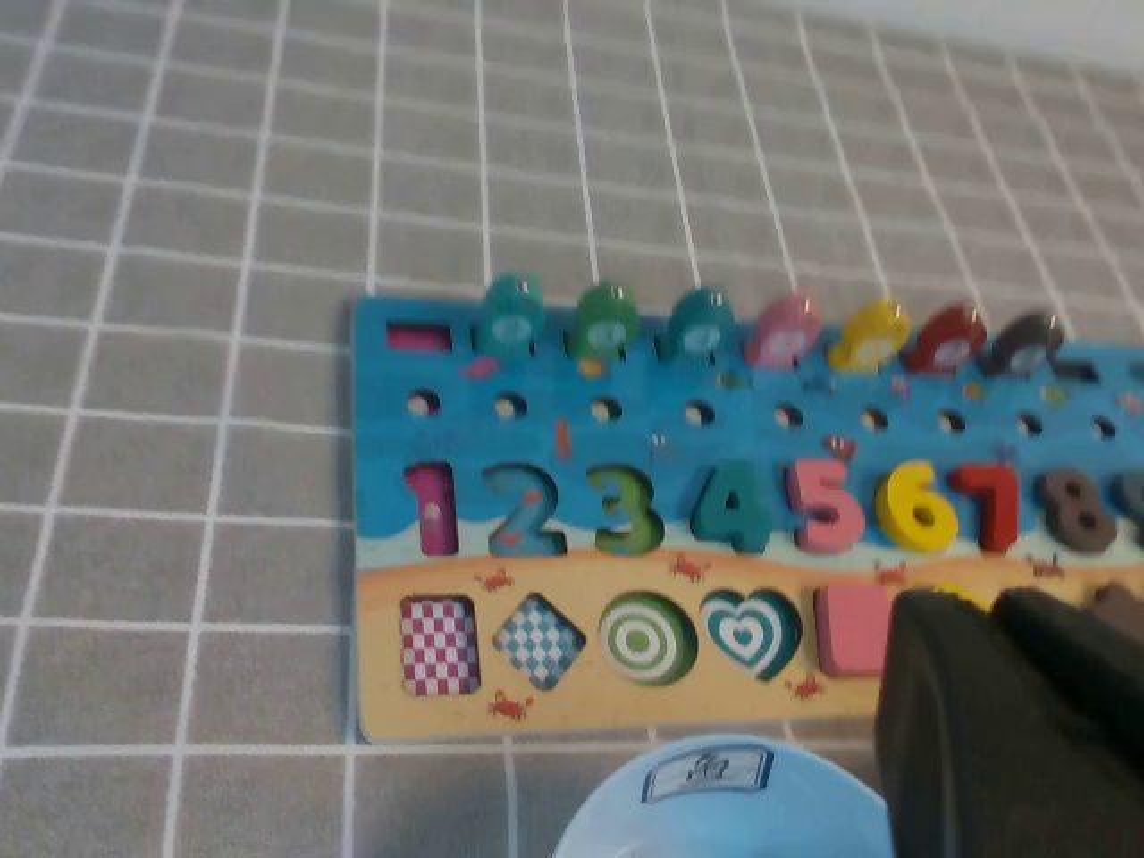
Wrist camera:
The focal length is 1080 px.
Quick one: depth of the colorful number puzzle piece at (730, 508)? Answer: 40 centimeters
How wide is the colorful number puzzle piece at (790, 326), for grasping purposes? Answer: 3 centimeters
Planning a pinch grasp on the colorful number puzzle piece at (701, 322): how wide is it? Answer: 3 centimeters
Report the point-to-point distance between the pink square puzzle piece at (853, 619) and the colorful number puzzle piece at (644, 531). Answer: 8 centimeters
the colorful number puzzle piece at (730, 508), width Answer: 3 centimeters
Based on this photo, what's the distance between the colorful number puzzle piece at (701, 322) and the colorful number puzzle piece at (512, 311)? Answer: 8 centimeters
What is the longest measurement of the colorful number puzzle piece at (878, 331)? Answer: 4 centimeters
